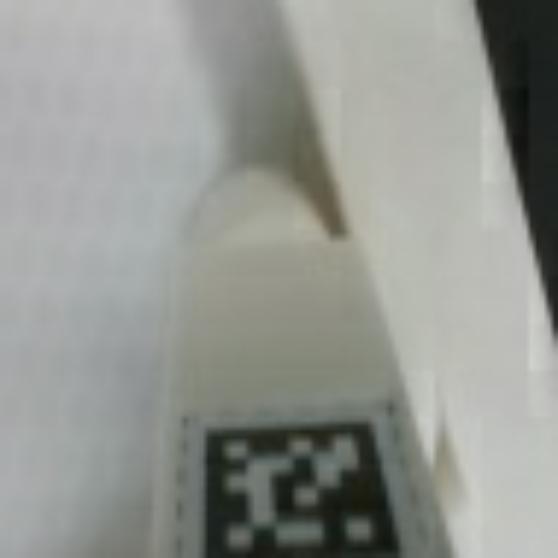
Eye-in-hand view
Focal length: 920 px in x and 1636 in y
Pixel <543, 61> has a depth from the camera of 18.5 cm.
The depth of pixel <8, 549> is 18.3 cm.
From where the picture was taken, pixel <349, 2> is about 15.1 cm away.
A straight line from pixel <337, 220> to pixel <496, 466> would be 3.9 cm long.
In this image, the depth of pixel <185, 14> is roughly 17.4 cm.
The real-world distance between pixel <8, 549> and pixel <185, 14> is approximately 6.9 cm.
